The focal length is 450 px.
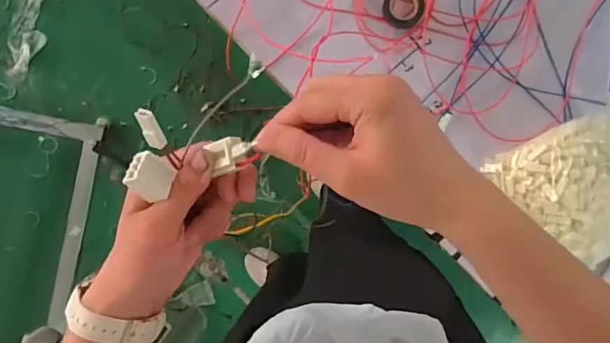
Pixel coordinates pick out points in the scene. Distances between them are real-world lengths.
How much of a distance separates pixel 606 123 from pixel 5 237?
1488 mm

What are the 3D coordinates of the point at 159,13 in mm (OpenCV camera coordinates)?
(-415, -458, 1295)

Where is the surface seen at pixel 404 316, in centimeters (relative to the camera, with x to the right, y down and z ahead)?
(8.8, 12.5, 39.8)

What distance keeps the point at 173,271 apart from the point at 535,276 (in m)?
0.232

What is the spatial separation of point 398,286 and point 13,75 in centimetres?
120.9

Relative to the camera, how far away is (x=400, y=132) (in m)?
0.237

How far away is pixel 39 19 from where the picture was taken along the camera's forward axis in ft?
4.252

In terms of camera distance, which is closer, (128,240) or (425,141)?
(425,141)

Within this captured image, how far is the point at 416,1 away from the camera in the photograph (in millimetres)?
568

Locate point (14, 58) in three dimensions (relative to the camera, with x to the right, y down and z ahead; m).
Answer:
(-0.806, -0.319, 1.289)

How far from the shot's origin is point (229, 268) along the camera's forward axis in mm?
1387

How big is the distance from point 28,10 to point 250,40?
102.1 cm

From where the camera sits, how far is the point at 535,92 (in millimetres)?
598

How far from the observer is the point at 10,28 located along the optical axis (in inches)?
50.24

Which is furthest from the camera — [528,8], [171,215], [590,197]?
[528,8]

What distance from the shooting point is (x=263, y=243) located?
1.328 m

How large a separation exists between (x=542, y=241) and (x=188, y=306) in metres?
1.227

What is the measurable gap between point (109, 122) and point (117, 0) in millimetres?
353

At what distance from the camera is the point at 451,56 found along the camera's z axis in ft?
1.933

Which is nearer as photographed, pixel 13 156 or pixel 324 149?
pixel 324 149

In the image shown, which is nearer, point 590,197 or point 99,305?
point 99,305

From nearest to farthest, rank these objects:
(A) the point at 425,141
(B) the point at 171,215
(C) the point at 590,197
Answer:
(A) the point at 425,141, (B) the point at 171,215, (C) the point at 590,197

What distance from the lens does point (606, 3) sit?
584mm
